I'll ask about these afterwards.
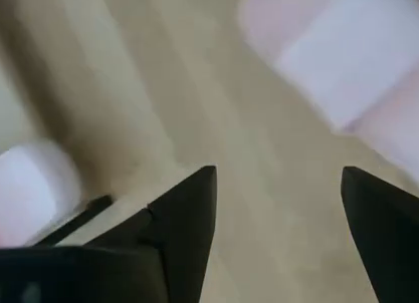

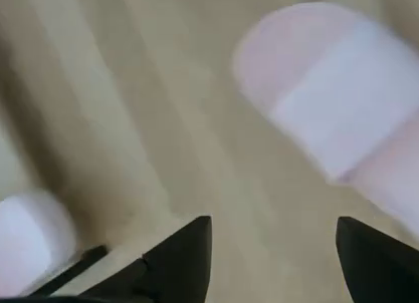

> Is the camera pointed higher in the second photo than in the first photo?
yes
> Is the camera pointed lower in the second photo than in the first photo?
no
